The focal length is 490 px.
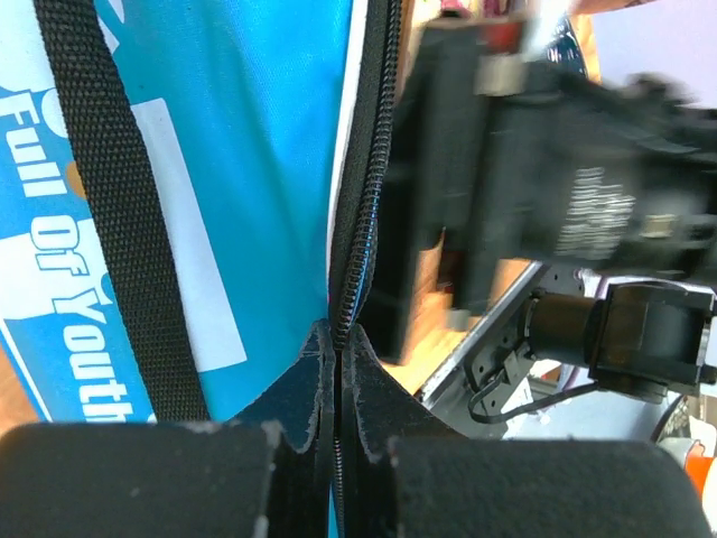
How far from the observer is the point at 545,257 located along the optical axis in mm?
154

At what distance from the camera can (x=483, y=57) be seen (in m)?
0.119

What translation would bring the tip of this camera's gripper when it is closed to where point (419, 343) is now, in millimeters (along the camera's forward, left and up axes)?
(221, -52, -38)

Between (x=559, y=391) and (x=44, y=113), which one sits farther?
(x=559, y=391)

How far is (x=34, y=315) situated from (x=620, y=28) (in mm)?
637

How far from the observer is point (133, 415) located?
193 millimetres

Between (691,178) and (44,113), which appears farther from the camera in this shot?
(44,113)

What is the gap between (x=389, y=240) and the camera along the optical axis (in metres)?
0.141

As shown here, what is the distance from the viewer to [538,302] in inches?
17.57

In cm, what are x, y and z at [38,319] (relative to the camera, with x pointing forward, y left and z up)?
(18.2, 12.4, -2.0)

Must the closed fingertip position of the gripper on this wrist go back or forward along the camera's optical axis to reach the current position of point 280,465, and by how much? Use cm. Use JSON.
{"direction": "back", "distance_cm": 11.2}

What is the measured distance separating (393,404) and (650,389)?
13.59 inches

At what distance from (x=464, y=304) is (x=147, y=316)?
102 mm

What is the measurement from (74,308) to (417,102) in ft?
0.485

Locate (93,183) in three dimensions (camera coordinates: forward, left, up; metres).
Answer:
(0.139, 0.078, 0.025)

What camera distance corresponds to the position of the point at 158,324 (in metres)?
0.155

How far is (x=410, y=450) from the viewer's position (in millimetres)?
33

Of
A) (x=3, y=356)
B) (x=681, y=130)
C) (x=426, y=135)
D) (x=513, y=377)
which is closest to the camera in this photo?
(x=426, y=135)

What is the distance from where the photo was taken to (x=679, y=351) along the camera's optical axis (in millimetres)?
341

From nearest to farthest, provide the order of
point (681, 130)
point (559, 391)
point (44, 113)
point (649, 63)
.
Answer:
1. point (681, 130)
2. point (44, 113)
3. point (559, 391)
4. point (649, 63)

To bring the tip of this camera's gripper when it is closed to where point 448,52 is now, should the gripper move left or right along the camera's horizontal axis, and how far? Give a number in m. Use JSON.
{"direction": "right", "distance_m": 0.027}

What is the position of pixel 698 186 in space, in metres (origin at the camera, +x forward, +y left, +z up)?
(0.142, -0.098, 0.024)

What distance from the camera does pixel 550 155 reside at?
14.0cm

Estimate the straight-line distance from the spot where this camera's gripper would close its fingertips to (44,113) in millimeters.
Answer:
131

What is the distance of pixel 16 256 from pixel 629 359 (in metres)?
0.380

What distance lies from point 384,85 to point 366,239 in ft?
0.122
